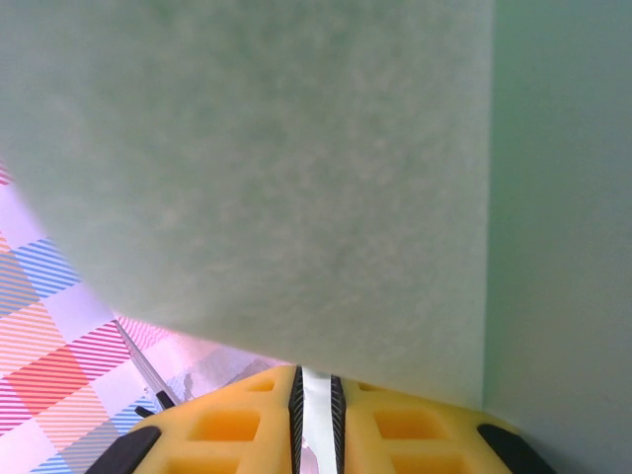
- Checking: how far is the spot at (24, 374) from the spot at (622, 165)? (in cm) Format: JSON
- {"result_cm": 74.9}
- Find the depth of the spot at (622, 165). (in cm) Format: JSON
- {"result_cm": 3.5}
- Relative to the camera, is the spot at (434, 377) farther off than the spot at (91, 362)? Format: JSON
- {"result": false}
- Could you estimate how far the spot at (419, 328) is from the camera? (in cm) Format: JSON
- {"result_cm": 6.0}
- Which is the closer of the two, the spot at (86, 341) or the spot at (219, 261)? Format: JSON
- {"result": "spot at (219, 261)"}
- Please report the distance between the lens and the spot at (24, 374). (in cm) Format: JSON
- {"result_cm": 58.3}
